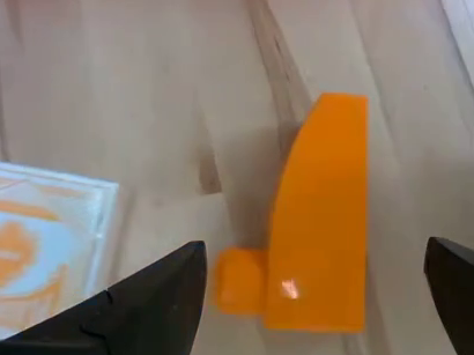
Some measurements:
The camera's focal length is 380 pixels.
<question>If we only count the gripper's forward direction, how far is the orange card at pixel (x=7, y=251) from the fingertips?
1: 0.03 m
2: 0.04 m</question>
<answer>1</answer>
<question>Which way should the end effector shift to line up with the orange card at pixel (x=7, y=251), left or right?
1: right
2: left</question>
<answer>2</answer>
